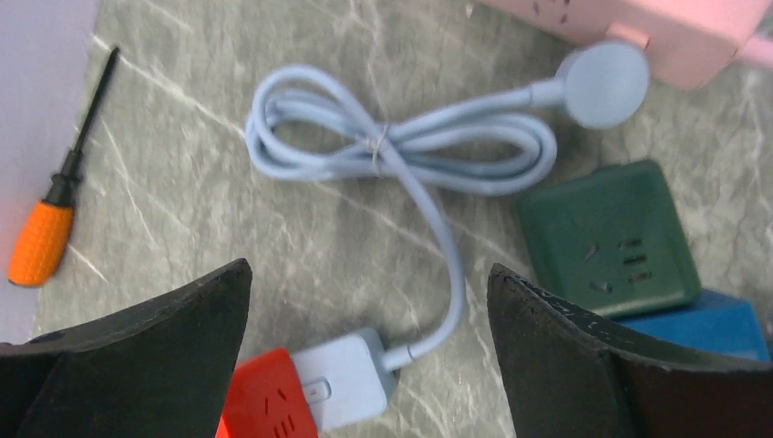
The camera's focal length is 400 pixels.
**Question:** Planning a pinch grasp on the green cube adapter: how wide is it?
**Answer:** 5.6 cm

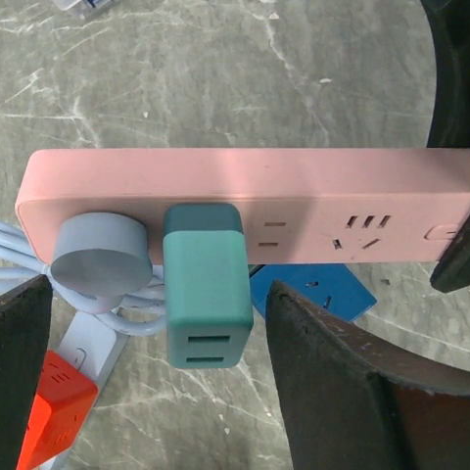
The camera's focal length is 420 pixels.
**Question:** Planning a pinch grasp on the teal plug: how wide is it?
**Answer:** 2.5 cm

